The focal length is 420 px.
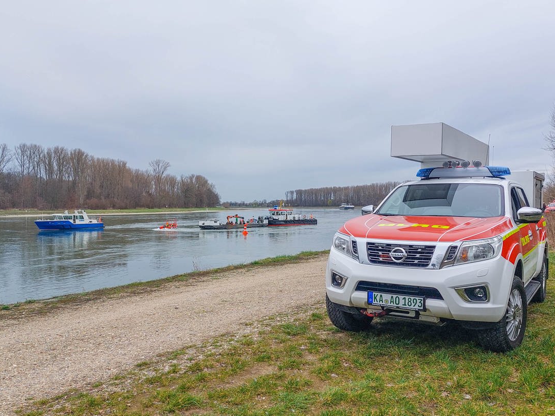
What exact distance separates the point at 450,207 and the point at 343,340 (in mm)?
2154

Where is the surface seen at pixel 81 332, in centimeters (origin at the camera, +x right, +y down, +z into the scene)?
(-294, 188, 640)

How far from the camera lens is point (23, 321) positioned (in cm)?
781

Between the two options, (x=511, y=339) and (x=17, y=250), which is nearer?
(x=511, y=339)

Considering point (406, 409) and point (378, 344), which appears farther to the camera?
point (378, 344)

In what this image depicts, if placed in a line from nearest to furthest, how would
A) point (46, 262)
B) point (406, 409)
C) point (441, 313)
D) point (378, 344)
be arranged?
1. point (406, 409)
2. point (441, 313)
3. point (378, 344)
4. point (46, 262)

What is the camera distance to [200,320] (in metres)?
6.72

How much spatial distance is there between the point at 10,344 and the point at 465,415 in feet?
19.1

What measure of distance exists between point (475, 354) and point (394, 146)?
24.9ft

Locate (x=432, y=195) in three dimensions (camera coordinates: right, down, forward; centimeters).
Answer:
(210, -17, 564)

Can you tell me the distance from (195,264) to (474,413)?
1730 centimetres

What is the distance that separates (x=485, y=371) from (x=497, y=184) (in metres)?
2.50

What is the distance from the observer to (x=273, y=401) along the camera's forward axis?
3636 millimetres

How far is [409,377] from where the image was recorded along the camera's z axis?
4.01 meters

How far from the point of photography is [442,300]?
410 cm

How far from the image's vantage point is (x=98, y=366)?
15.5 ft

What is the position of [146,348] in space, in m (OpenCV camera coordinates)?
(-1.64, 1.77, 5.33)

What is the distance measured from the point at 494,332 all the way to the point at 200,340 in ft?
11.5

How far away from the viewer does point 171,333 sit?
599cm

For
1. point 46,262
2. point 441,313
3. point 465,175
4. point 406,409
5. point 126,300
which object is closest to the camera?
point 406,409

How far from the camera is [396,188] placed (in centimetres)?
611

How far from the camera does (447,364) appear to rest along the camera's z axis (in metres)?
4.24

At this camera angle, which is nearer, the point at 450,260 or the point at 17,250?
the point at 450,260
